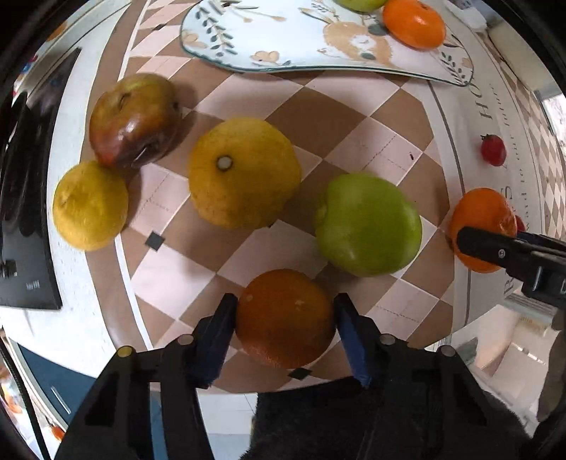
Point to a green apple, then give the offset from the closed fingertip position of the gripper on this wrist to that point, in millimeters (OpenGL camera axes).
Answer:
(368, 224), offset (39, 42, 34)

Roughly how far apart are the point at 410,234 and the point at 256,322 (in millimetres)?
88

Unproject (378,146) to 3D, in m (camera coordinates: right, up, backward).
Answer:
(0.064, 0.064, -0.129)

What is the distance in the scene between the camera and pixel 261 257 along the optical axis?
0.135 meters

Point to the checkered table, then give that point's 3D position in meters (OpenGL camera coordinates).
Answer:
[318,117], at (0.022, 0.082, -0.127)

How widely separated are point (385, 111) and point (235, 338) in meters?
0.197

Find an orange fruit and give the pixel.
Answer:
[414,23]

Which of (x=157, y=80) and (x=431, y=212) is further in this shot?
(x=431, y=212)

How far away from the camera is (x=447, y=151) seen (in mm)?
129

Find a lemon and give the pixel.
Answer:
(90, 205)

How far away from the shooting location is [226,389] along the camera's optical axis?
14.4 cm

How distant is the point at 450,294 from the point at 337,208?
0.136 meters

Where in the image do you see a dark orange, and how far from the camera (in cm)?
(284, 318), 9.6 cm

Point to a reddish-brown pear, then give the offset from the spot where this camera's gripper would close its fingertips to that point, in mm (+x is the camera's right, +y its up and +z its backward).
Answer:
[132, 118], offset (-78, 98, 52)

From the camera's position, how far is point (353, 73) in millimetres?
123

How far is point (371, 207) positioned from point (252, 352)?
3.68 inches

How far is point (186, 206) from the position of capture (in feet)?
0.430

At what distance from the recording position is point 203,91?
12.3 cm

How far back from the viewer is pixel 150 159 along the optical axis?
10.6cm

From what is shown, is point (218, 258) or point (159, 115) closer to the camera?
point (159, 115)

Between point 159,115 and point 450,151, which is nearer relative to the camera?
point 159,115

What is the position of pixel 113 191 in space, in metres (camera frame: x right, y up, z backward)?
(-0.106, 0.030, -0.101)

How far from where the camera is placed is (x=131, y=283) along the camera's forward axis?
13.5 centimetres
